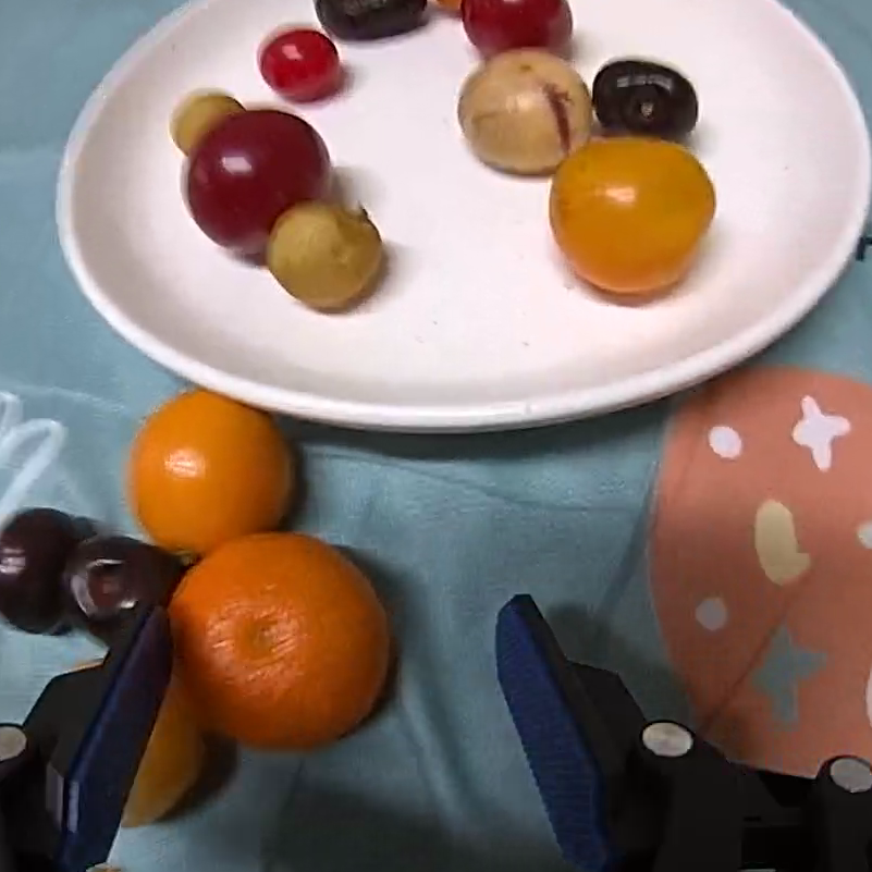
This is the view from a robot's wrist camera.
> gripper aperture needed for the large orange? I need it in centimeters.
4.1
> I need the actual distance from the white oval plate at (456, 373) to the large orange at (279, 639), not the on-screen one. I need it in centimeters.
7.5
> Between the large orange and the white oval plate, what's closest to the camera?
large orange
